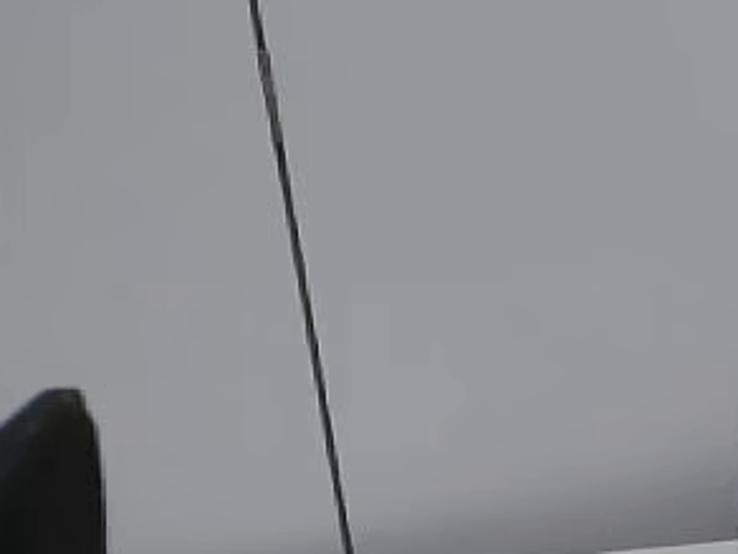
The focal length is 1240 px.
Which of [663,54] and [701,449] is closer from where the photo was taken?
[663,54]

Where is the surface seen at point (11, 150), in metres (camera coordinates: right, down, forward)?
(-0.160, -0.057, 0.566)

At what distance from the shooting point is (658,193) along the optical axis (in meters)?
0.57

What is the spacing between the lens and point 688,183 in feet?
1.88

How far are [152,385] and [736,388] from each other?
292mm

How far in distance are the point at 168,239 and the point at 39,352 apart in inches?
3.56

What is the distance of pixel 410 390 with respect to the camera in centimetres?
62.4

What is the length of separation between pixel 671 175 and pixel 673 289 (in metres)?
0.06

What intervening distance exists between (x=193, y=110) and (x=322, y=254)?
0.09 metres

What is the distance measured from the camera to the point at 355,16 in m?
0.54

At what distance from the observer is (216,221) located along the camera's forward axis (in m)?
0.58

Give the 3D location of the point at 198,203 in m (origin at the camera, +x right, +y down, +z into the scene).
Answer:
(-0.079, -0.034, 0.577)

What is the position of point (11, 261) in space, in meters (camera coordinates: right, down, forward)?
(-0.167, -0.008, 0.594)

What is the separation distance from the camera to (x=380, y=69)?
0.55 metres

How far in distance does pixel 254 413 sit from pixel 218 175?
13.0 centimetres

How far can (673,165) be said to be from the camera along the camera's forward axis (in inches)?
22.36

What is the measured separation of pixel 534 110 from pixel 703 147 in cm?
8.2

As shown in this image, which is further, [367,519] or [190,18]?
[367,519]

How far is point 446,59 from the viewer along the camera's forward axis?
545mm

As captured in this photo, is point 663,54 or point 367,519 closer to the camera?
point 663,54

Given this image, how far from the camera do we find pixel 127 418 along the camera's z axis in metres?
0.63
